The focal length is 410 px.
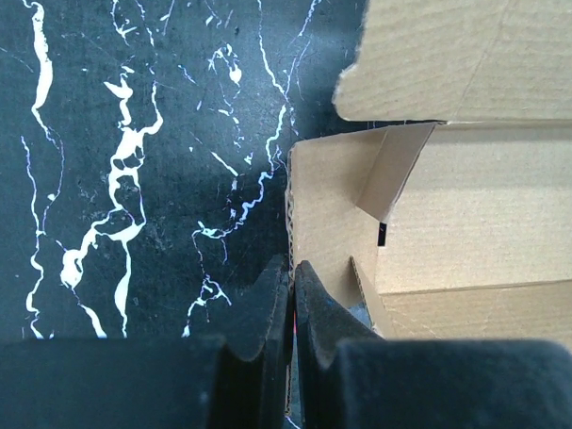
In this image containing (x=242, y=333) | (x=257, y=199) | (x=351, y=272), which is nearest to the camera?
(x=242, y=333)

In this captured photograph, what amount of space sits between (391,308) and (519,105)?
0.378ft

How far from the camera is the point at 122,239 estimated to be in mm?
214

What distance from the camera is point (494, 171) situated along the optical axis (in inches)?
7.66

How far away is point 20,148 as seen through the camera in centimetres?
20.6

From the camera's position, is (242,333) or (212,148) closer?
(242,333)

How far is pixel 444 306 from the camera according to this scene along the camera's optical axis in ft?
0.665

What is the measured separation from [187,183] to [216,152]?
0.022 metres

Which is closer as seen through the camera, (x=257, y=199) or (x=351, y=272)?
(x=351, y=272)

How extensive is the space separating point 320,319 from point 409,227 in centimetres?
12.4

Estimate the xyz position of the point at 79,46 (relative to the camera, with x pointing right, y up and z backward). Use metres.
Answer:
(-0.100, 0.081, -0.200)

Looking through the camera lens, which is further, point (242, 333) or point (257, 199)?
point (257, 199)

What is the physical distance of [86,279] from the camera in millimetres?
216

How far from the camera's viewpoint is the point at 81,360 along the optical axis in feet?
0.108

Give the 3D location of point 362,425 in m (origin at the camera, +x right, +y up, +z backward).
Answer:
(0.006, -0.016, -0.030)

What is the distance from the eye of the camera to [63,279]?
21.6cm

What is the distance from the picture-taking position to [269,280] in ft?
0.389

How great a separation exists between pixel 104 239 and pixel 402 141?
0.512ft

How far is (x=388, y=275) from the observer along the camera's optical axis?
20.6cm

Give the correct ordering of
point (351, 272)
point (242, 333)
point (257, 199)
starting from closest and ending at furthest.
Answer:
point (242, 333) → point (351, 272) → point (257, 199)

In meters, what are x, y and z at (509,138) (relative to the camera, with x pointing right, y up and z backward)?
(0.107, 0.036, -0.191)

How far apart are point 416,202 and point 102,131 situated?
16.0 centimetres

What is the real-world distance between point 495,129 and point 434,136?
0.095 ft
